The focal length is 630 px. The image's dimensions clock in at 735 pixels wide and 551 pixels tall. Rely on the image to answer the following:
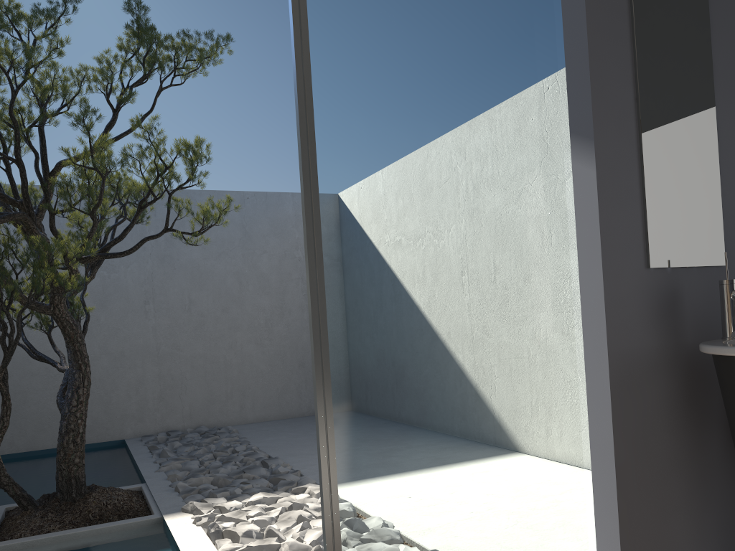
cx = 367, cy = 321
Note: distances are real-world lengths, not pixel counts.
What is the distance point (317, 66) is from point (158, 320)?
5.89 m

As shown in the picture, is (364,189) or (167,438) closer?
(364,189)

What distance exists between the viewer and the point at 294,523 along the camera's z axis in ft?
11.5

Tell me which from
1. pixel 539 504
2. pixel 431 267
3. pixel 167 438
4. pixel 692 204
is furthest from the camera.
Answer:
pixel 167 438

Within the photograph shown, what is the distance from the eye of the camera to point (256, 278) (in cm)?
758

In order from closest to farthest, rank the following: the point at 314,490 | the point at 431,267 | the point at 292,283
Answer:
the point at 431,267 < the point at 314,490 < the point at 292,283

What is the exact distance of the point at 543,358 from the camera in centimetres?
196

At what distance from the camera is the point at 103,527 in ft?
12.3

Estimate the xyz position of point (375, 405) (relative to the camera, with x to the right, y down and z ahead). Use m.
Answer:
(0.02, 0.23, 1.71)

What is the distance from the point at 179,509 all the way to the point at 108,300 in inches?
141

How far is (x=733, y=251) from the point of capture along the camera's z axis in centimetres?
217

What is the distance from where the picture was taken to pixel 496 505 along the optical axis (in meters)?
1.87

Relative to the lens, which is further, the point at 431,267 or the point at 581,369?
the point at 581,369

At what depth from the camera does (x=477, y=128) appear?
1.88 m

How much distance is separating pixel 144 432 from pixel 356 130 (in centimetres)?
607

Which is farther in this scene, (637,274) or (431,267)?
(637,274)

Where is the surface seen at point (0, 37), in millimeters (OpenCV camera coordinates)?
(-1859, -1438, 3214)

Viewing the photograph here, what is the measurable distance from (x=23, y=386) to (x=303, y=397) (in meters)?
3.04

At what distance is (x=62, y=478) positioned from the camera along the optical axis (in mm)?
3969

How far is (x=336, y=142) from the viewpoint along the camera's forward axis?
169 cm

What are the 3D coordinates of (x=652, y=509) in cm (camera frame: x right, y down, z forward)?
(89, 58, 197)

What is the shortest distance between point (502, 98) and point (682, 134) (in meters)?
0.64

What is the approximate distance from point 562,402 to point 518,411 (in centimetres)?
17
